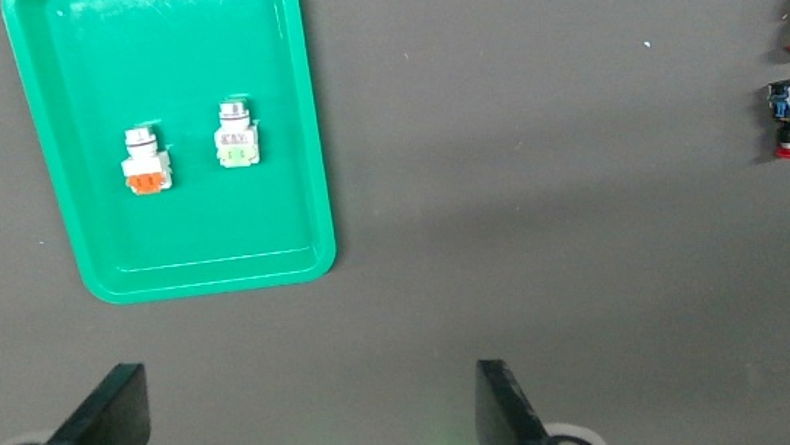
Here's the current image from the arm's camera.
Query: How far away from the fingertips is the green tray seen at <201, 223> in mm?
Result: about 450 mm
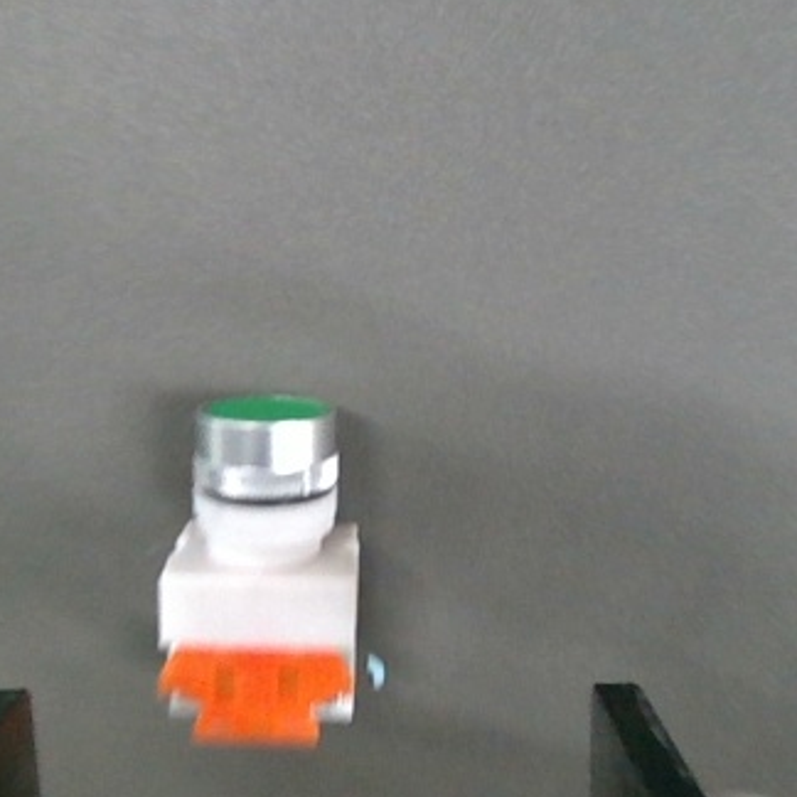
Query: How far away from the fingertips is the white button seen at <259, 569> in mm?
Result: about 34 mm
